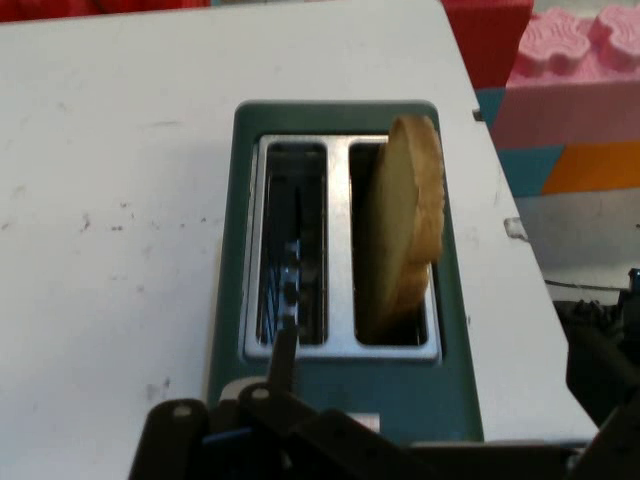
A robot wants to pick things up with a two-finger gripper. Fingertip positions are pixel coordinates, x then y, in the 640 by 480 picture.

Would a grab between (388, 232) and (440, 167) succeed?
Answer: No

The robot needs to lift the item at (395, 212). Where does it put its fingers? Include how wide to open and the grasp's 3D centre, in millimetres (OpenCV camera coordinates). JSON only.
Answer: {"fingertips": [[374, 198], [456, 199]], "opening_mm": 42, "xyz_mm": [48, -21, 310]}

